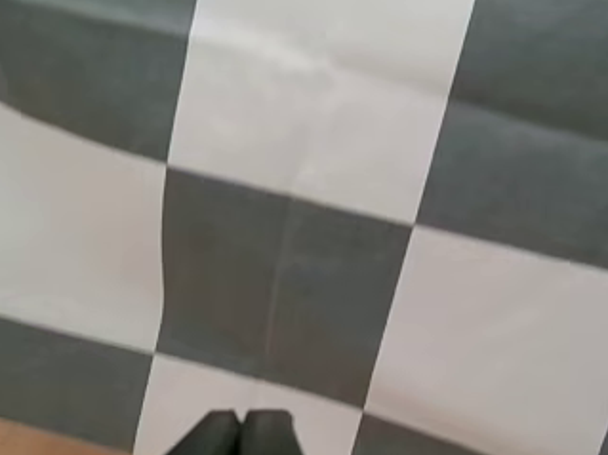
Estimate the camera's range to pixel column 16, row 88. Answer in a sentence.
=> In this image, the depth of pixel column 16, row 88 is roughly 0.478 meters.
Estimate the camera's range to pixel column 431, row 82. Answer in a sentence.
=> In this image, the depth of pixel column 431, row 82 is roughly 0.428 meters.
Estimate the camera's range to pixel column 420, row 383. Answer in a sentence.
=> In this image, the depth of pixel column 420, row 383 is roughly 0.495 meters.
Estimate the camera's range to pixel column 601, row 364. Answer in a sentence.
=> In this image, the depth of pixel column 601, row 364 is roughly 0.464 meters.
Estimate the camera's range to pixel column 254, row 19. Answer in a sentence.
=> In this image, the depth of pixel column 254, row 19 is roughly 0.434 meters.
